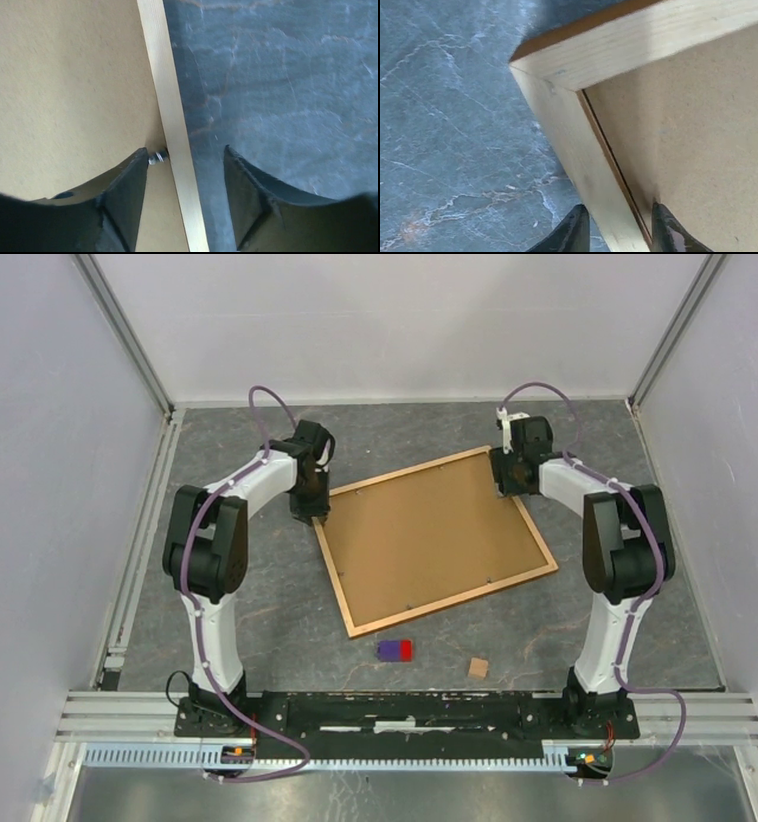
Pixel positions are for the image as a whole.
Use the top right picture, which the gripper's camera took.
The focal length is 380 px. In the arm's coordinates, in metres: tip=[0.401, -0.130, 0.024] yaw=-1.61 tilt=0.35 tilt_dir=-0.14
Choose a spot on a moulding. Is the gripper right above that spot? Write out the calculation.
Moulding: pixel (702, 19)
Where the gripper would land: (619, 212)
Error right in the picture: about 0.023 m
Error up in the picture: about 0.074 m
Picture right, in the arm's axes = (cos(yaw), sin(yaw)) = (cos(-1.61), sin(-1.61)) = (-0.039, -0.999)
Picture up, in the arm's axes = (-sin(yaw), cos(yaw)) = (0.999, -0.039)
Move = error right * picture right + error up * picture up = 0.023 * (-0.039, -0.999) + 0.074 * (0.999, -0.039) = (0.073, -0.026) m
Goal = tip + move = (0.401, -0.130) + (0.073, -0.026) = (0.474, -0.156) m
Distance to move = sqrt(0.073^2 + (-0.026)^2) = 0.077 m
Lined up (within 0.02 m)? 0.077 >= 0.02, so no
